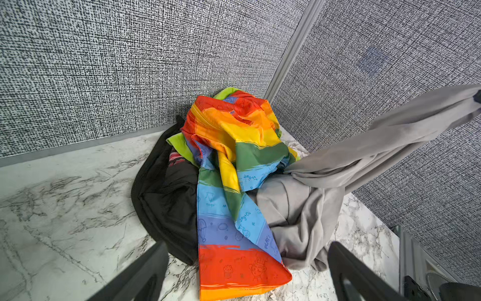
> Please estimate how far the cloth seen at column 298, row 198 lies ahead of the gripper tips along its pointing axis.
About 0.199 meters.
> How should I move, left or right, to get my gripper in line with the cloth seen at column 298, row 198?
Right.
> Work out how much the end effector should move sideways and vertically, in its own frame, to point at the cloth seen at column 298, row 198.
Right 0.105 meters, down 0.134 meters.
